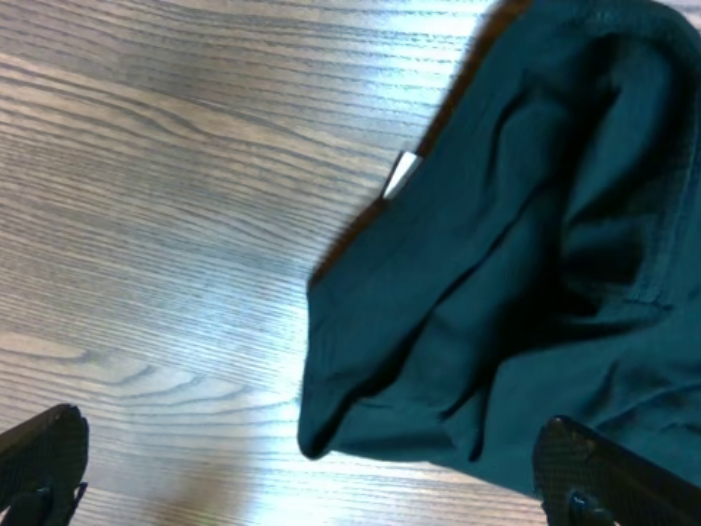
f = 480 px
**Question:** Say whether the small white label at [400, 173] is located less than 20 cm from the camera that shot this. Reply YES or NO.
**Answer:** NO

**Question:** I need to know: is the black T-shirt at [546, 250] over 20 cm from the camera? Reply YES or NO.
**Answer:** YES

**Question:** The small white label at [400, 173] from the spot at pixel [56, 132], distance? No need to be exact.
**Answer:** About 18 cm

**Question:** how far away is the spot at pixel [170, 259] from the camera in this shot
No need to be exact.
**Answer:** About 26 cm

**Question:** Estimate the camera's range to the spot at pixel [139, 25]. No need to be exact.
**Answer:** About 21 cm

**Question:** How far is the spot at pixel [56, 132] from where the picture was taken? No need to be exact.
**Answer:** About 23 cm

